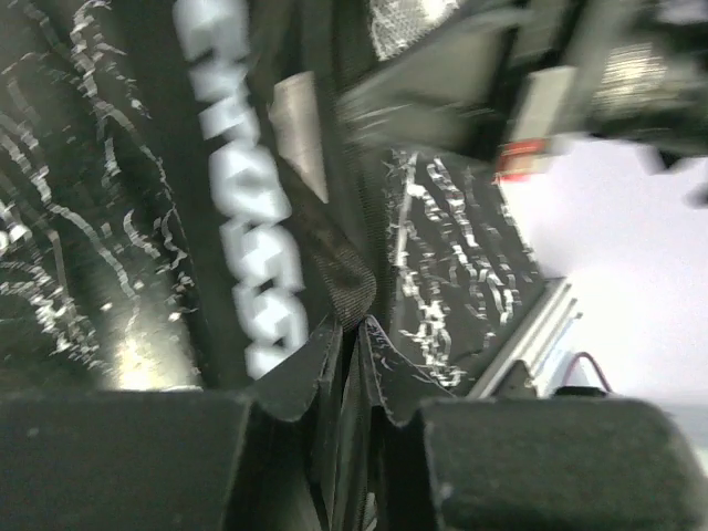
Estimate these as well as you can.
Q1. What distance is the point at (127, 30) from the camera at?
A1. about 14 inches

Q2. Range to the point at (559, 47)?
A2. about 7 inches

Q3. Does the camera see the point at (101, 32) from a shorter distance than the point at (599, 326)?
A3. yes

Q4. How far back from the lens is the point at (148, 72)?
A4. about 14 inches

